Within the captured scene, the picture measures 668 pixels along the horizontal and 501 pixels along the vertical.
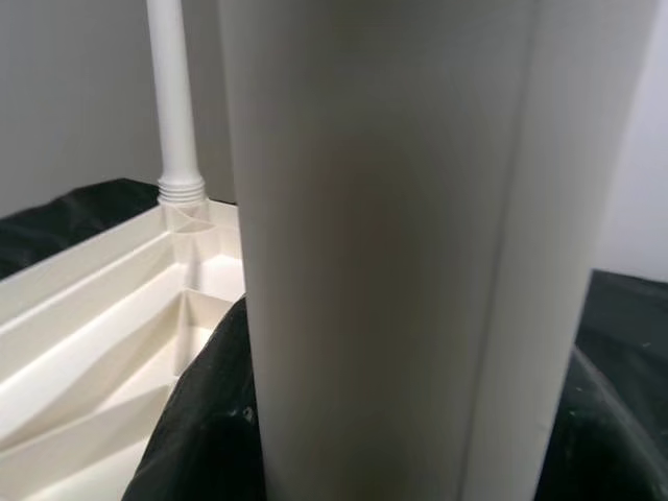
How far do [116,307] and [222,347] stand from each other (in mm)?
310

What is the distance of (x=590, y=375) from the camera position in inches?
2.60

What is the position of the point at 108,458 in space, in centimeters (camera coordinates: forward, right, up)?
(21.5, -11.5, -11.0)

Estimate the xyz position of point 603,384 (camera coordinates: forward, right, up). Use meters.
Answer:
(0.066, 0.042, -0.022)

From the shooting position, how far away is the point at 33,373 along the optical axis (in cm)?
26.3

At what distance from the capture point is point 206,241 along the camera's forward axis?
0.441 m

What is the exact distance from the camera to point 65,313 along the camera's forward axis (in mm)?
308

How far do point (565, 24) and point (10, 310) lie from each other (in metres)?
0.362

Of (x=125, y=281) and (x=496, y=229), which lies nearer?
(x=496, y=229)

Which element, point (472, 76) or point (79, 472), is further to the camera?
point (79, 472)

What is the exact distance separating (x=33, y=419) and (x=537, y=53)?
0.293 meters

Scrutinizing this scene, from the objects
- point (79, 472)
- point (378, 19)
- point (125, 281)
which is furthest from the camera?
point (125, 281)

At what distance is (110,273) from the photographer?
36.1 centimetres

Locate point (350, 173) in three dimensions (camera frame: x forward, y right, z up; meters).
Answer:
(0.049, 0.002, 0.008)

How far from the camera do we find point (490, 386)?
0.192ft

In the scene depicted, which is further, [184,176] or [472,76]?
[184,176]

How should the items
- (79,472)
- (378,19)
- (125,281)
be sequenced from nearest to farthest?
(378,19) → (79,472) → (125,281)

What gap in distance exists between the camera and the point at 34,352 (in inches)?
10.85

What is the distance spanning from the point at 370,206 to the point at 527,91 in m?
0.021

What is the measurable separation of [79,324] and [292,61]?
0.326 m

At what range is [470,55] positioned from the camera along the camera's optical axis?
4.4 centimetres

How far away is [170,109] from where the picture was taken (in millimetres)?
429

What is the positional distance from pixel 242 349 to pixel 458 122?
0.046m
